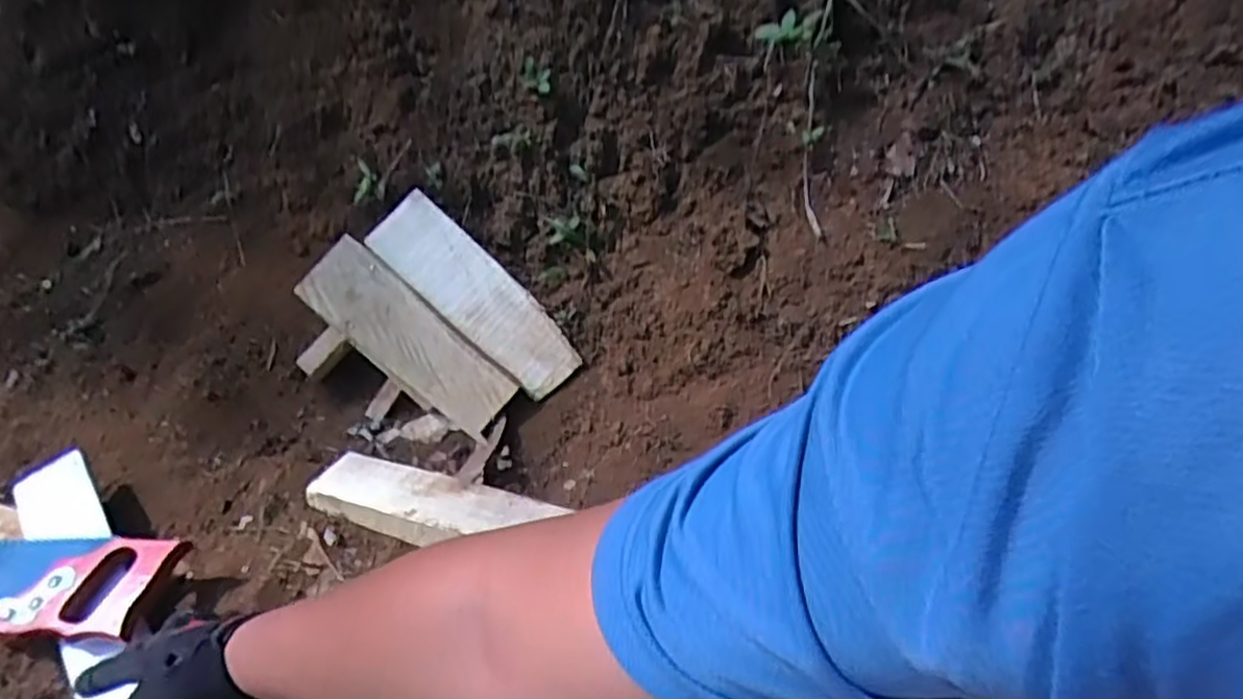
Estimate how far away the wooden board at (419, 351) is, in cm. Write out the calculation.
Edge pixels: (319, 261), (493, 418)
Real span ≈ 26.3 cm
Span in pixels = √((493 − 319)² + (418 − 261)²) = 234 px
Focal length ≈ 760 px
Distance = focal length × real span / span in pixels = 760 × 26.3 / 234 = 85.4 cm
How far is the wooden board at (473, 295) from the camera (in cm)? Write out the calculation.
Edge pixels: (389, 214), (566, 380)
Real span ≈ 28.3 cm
Span in pixels = √((566 − 389)² + (380 − 214)²) = 243 px
Distance = focal length × real span / span in pixels = 760 × 28.3 / 243 = 88.5 cm
